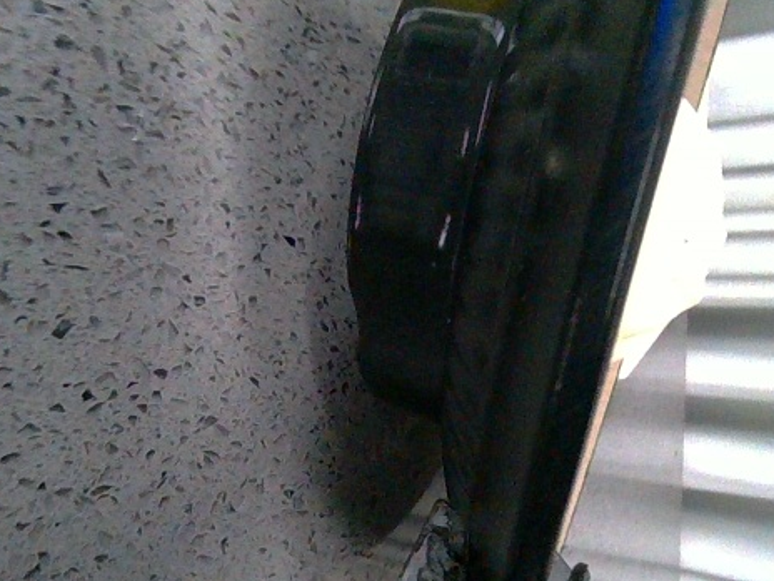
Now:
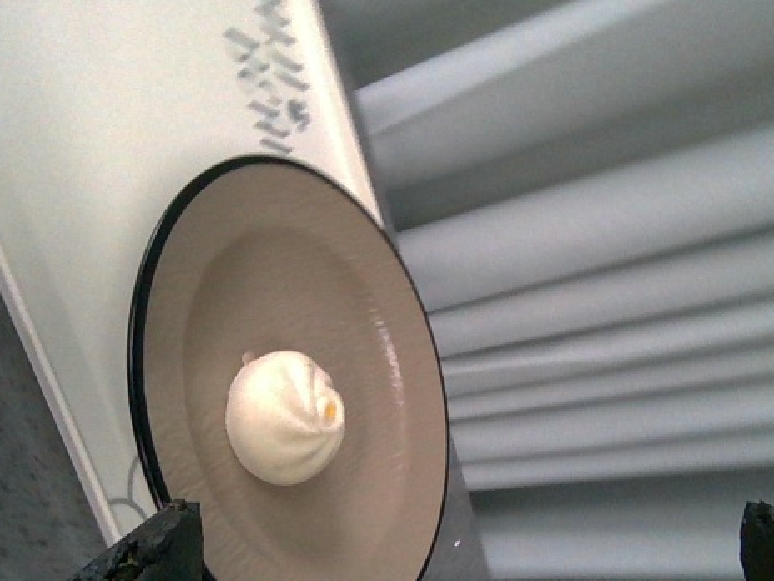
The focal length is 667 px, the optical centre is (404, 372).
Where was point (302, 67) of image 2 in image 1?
out of view
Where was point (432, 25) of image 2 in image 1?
out of view
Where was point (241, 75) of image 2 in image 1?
out of view
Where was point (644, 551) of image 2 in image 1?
out of view
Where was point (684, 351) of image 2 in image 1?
out of view
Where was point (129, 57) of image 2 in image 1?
out of view
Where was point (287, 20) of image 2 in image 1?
out of view
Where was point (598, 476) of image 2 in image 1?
out of view
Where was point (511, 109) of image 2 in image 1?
out of view
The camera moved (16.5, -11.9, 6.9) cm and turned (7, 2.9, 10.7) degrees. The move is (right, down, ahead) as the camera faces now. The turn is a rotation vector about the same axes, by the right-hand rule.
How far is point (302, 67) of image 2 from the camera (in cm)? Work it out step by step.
Same point in image 1: out of view, so can't triangulate
Depth by eye ~ 42.0 cm
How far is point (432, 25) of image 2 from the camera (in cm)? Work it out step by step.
Same point in image 1: out of view, so can't triangulate
Depth by eye ~ 46.2 cm
